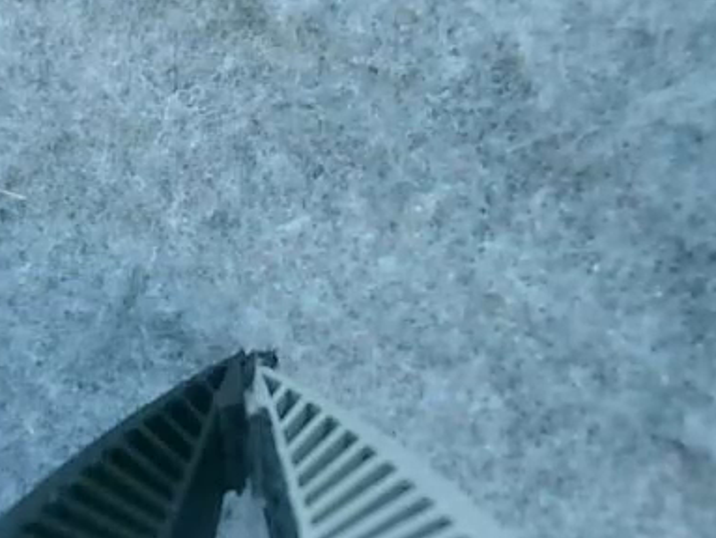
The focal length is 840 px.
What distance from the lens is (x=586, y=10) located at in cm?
13.9

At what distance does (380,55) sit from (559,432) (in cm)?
6.5

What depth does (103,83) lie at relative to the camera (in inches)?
5.31

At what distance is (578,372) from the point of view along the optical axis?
134mm

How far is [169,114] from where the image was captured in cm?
13.5

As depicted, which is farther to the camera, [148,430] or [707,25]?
[707,25]

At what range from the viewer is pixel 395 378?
13.3 centimetres

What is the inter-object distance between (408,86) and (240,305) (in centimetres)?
4.4

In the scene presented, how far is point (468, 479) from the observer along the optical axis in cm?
13.2

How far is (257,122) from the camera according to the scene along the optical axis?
0.445 feet

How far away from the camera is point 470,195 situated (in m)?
0.136

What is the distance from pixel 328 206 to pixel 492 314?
3.1cm

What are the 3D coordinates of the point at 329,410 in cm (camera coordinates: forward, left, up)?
(11.0, 0.4, -1.8)

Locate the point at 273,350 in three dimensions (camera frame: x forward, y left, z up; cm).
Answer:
(13.2, 1.3, -1.3)

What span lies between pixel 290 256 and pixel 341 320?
0.013 metres

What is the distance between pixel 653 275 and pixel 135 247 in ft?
0.265

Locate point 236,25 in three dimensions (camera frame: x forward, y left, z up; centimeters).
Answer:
(13.7, 2.0, 4.0)

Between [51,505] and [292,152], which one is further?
[292,152]

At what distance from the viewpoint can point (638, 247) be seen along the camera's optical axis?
0.447 ft

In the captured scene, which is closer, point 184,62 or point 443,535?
point 443,535

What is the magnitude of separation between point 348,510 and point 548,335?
2.13 inches
